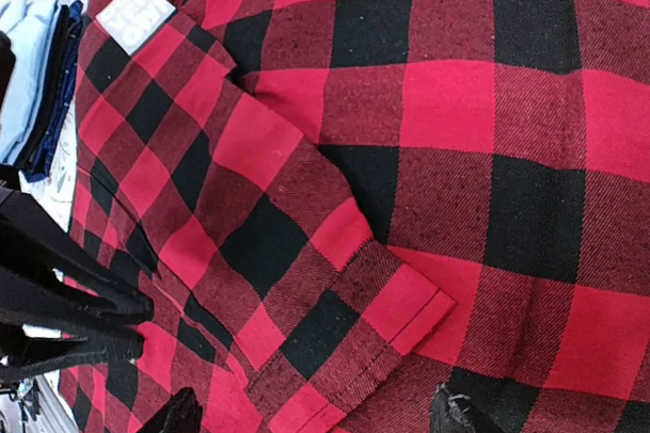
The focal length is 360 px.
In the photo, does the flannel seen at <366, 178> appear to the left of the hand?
No
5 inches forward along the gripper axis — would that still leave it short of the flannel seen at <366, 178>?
No
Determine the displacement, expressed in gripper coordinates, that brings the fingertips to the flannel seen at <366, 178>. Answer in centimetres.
right: 2.3, up: 3.7, forward: 8.4
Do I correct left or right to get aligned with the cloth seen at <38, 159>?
left
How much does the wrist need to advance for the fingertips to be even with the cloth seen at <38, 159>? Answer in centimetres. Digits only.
29.4
